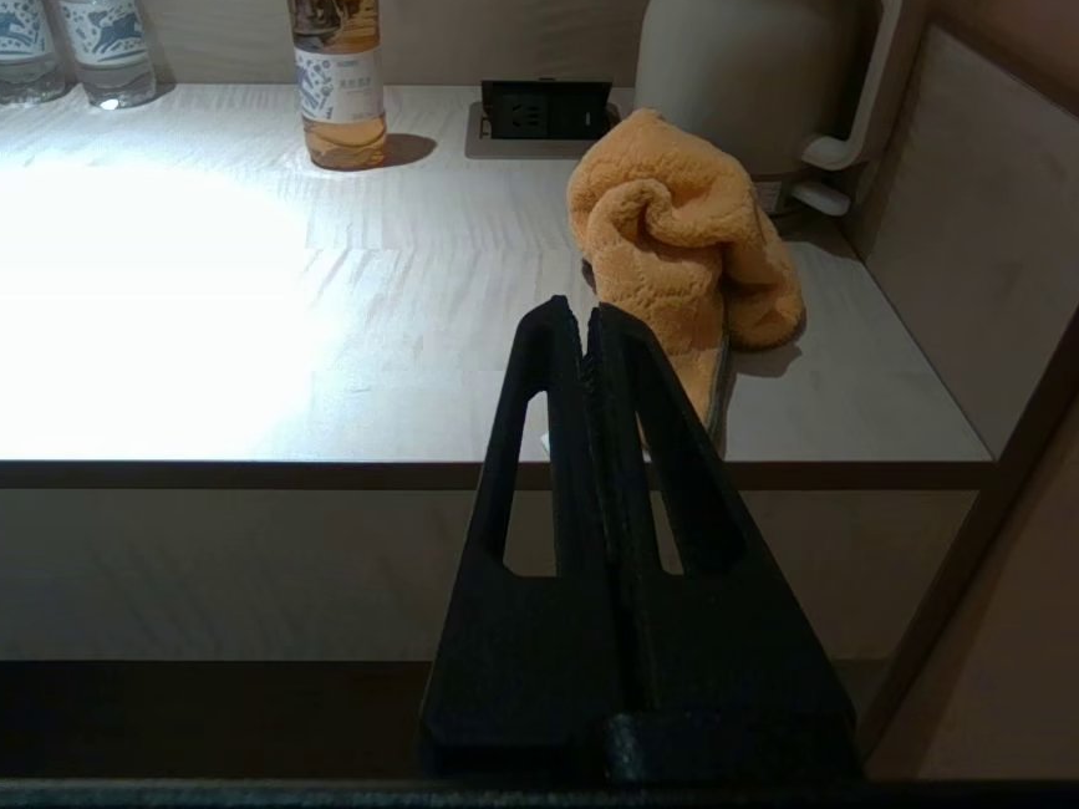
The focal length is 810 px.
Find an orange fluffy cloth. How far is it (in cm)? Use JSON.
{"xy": [675, 234], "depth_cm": 40.2}
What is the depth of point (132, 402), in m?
0.413
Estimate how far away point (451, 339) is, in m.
0.462
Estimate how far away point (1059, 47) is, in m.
0.371
